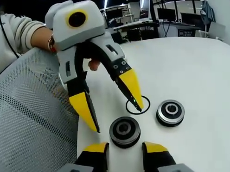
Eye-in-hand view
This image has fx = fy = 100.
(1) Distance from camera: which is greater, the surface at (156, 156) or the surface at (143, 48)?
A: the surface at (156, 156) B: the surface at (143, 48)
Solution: B
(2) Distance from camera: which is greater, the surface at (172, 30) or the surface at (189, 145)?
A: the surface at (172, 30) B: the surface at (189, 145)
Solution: A
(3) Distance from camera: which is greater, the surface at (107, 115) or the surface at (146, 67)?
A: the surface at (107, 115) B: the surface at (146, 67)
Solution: B
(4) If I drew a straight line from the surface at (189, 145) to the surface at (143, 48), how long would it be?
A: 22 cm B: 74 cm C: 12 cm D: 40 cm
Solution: D
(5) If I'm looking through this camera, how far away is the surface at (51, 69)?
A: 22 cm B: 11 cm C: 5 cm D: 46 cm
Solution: A
